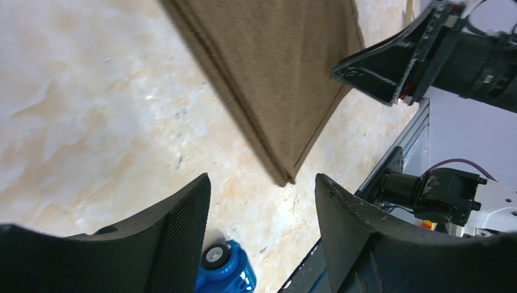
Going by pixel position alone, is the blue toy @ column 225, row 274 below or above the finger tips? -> In the photo, the blue toy @ column 225, row 274 is below the finger tips.
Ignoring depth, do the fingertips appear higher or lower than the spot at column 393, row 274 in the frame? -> In the frame, the fingertips appear higher than the spot at column 393, row 274.
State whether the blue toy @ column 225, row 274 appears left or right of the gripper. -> Left, no doubt.
